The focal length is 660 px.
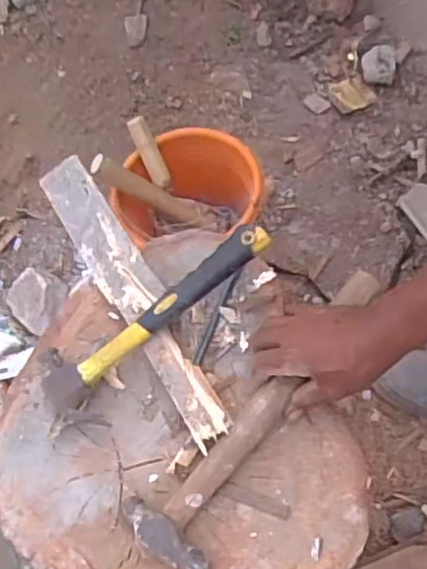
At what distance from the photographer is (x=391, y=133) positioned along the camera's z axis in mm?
1437

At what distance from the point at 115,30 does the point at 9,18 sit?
21.9 centimetres

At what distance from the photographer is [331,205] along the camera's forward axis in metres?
1.327

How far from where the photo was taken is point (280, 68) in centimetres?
146.1

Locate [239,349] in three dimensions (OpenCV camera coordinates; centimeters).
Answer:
(2.6, 6.7, 66.2)

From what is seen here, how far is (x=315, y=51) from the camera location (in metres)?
1.498

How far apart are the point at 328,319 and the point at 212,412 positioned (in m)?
0.133

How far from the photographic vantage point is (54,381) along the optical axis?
24.69 inches

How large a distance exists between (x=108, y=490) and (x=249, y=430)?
14.6 cm

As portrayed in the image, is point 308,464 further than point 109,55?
No

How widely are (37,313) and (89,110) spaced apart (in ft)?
1.429

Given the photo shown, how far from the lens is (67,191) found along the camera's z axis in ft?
2.412

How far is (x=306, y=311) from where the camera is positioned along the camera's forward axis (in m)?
0.608

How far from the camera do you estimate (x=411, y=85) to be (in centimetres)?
146.9

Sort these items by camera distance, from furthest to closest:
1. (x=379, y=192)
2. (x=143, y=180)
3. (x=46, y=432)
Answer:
(x=379, y=192) > (x=143, y=180) > (x=46, y=432)

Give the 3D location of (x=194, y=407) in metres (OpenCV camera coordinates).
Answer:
(-0.017, 0.114, 0.600)

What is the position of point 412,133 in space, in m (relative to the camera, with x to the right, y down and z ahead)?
(0.408, -0.298, 1.421)

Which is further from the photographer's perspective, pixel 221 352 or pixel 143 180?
pixel 143 180

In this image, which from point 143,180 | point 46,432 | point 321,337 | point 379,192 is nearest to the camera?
point 321,337

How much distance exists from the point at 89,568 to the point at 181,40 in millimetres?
1146

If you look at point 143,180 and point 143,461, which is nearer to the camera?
point 143,461

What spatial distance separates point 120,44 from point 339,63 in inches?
17.82

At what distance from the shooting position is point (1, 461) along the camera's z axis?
0.621 metres
